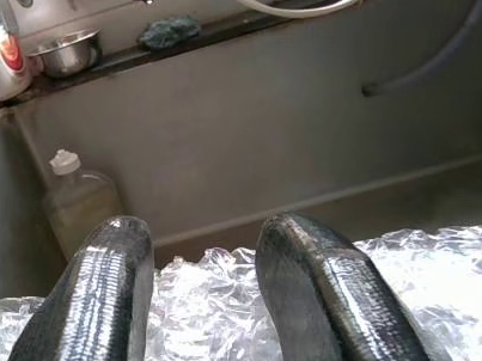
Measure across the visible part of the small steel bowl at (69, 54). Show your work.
Real size ≈ 6.6 cm
Edges: (42, 65), (99, 44)
Size in pixels = √((99 - 42)² + (65 - 44)²) = 61 px
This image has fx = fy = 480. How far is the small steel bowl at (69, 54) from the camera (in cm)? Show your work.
Depth = focal length × real size / size in pixels = 480 × 6.6 / 61 = 51.9 cm
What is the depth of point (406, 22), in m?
0.49
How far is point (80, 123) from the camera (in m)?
0.53
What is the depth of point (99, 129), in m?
0.54
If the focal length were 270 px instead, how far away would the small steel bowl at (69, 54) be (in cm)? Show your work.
Depth = focal length × real size / size in pixels = 270 × 6.6 / 61 = 29.2 cm
